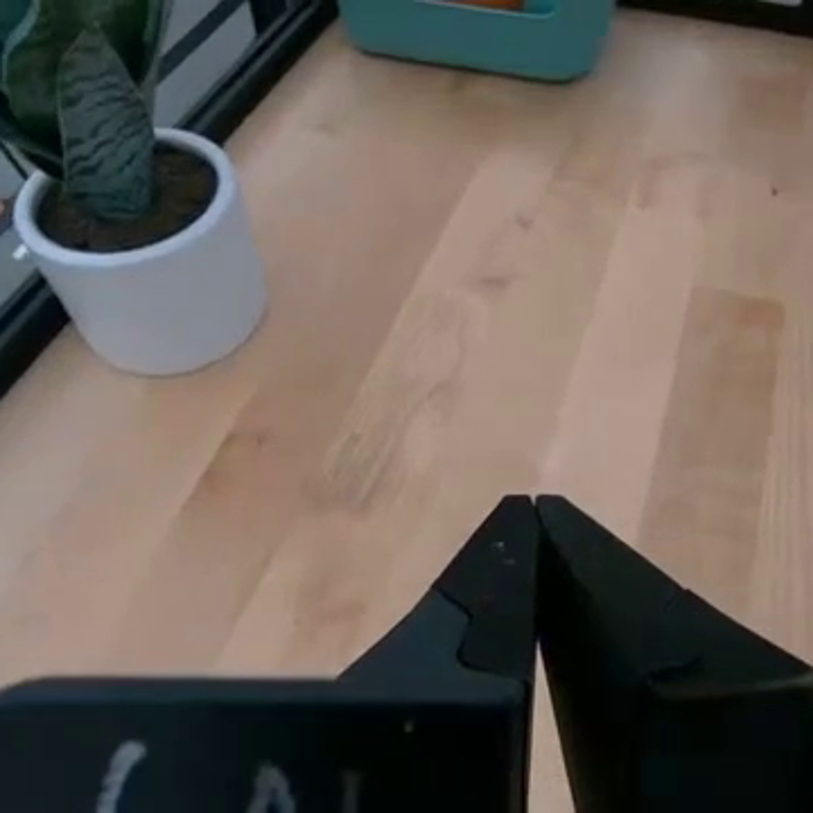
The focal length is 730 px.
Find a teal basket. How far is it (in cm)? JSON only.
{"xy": [538, 44], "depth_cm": 47.6}
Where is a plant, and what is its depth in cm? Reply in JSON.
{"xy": [37, 66], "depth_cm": 24.3}
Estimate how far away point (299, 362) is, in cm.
36.1
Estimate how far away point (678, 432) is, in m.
0.336
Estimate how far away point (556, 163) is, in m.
0.450
